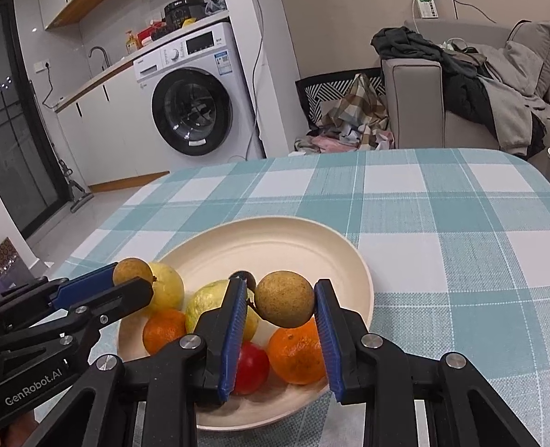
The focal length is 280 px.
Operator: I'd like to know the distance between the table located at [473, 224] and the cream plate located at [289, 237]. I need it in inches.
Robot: 7.4 inches
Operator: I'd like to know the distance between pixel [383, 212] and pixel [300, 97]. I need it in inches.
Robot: 60.3 inches
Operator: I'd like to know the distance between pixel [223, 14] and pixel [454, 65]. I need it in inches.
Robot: 43.1 inches
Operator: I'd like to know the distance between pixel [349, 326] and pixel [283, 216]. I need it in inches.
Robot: 7.3 inches
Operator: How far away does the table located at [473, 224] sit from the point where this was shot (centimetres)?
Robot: 23.2 centimetres
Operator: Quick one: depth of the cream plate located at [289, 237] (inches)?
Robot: 10.6 inches
